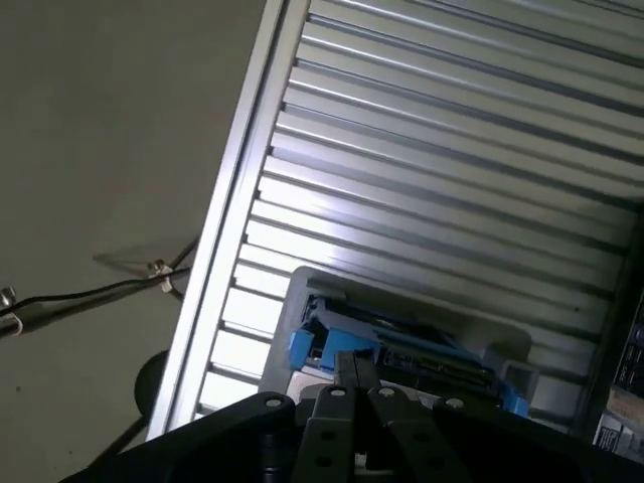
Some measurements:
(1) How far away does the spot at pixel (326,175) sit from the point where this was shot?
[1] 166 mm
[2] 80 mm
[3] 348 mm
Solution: [3]
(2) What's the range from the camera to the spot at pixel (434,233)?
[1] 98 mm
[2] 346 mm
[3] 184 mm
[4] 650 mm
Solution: [2]
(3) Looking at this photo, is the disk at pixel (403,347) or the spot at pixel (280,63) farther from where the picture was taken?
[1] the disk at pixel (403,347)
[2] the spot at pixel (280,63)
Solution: [2]
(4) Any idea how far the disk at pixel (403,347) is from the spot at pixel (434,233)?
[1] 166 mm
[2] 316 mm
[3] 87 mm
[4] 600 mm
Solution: [1]
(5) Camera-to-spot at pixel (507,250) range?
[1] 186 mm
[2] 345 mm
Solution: [2]
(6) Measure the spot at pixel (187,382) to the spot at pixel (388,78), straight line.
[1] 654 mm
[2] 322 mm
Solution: [2]
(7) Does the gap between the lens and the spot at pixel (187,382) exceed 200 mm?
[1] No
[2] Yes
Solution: [2]
